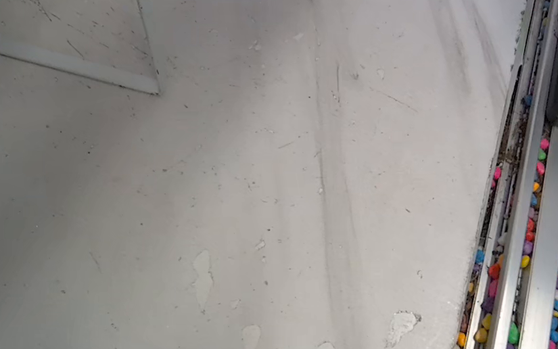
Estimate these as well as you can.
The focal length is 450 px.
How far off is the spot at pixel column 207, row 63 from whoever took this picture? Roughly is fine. Roughly 377 millimeters.
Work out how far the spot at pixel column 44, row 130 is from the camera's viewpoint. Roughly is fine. Estimated at 341 millimeters.
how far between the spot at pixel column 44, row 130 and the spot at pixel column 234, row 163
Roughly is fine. Straight line: 124 millimeters.
